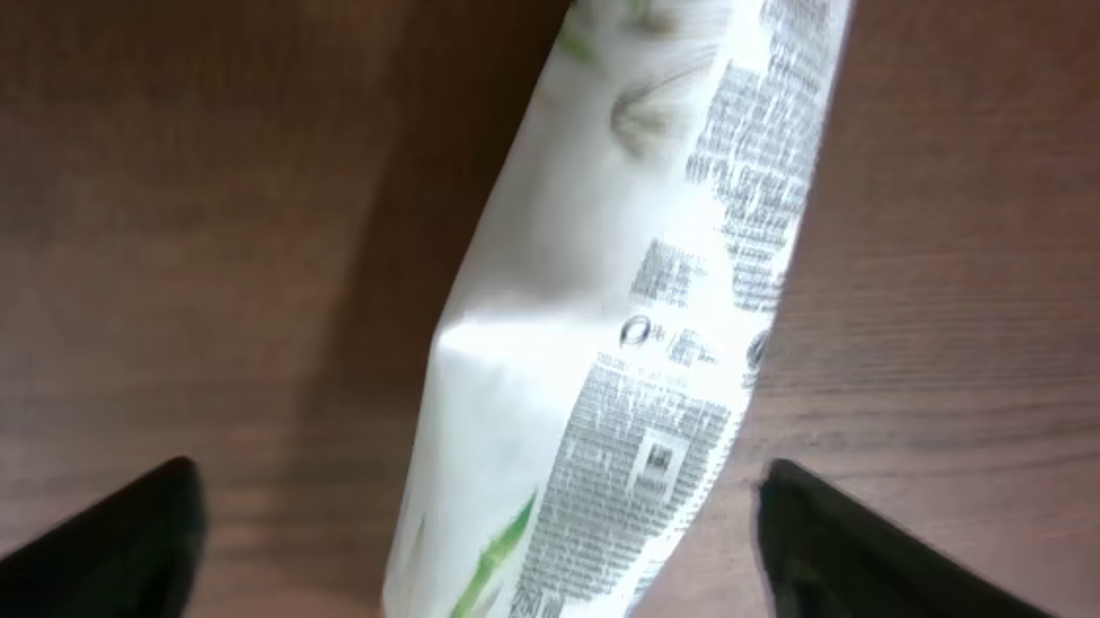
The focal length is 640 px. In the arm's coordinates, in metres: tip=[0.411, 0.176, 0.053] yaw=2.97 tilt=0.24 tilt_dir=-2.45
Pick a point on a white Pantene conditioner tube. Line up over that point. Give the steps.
White Pantene conditioner tube: at (600, 337)
Going straight down, the gripper lands at: (432, 349)
Gap right in the image ≈ 0.020 m
Gap up in the image ≈ 0.024 m
Image right, in the arm's axes = (cos(yaw), sin(yaw)) = (cos(2.97), sin(2.97)) = (-0.985, 0.171)
Image up, in the arm's axes = (-sin(yaw), cos(yaw)) = (-0.171, -0.985)
Move = gap right × image right + gap up × image up = 0.020 × (-0.985, 0.171) + 0.024 × (-0.171, -0.985) = (-0.024, -0.020) m
Goal = tip + move = (0.411, 0.176) + (-0.024, -0.020) = (0.387, 0.156) m
Length of the move = √((-0.024)² + (-0.020)²) = 0.031 m
Lined up to begin with (within 0.02 m)? 0.031 ≥ 0.02, so no
